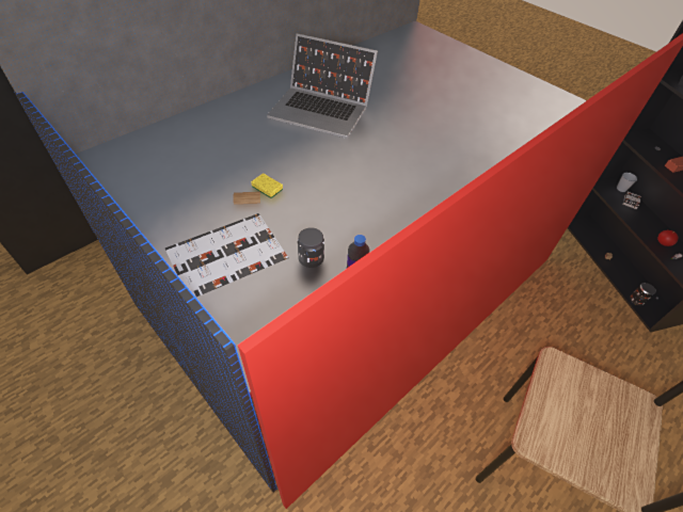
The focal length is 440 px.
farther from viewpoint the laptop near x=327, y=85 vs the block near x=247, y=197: the laptop
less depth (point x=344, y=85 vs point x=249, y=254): point x=249, y=254
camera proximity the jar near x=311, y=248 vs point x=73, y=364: the jar near x=311, y=248
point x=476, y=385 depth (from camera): 202 cm
